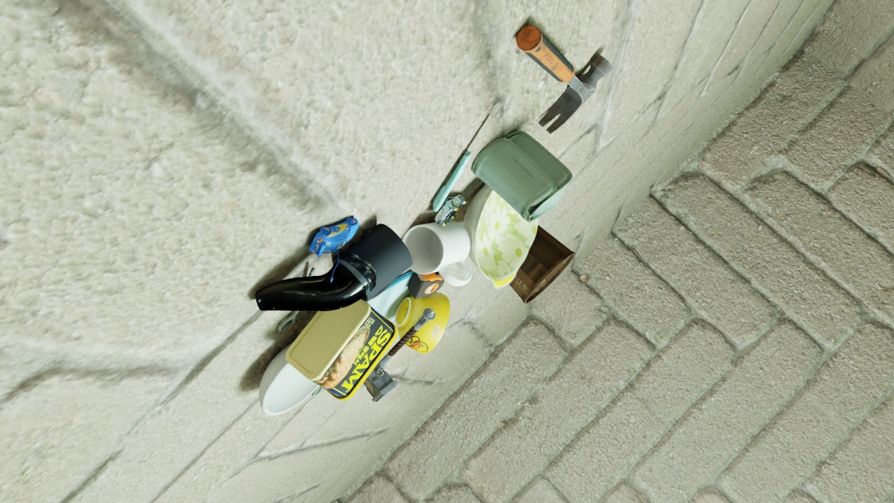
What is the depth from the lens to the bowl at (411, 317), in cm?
117.4
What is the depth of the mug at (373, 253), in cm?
85.1
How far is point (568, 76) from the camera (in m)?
0.860
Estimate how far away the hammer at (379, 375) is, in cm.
114.2
